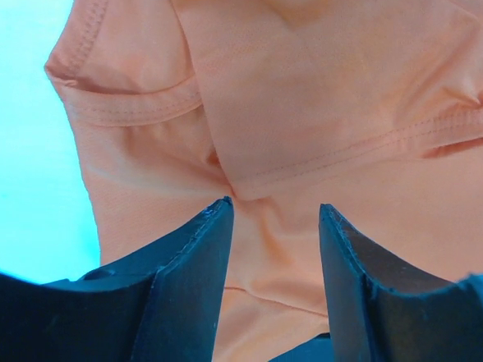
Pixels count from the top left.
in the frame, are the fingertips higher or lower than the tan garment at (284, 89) The fingertips are lower in the frame.
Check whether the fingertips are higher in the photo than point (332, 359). Yes.
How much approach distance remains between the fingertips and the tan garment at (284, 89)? 6.8 cm in the pointing direction.
